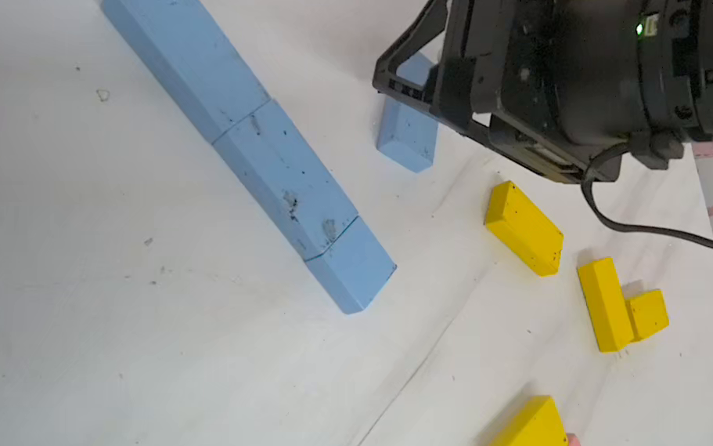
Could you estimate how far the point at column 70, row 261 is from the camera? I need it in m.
0.192m
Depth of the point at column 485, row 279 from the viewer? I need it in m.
0.306m
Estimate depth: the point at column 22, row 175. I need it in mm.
191mm
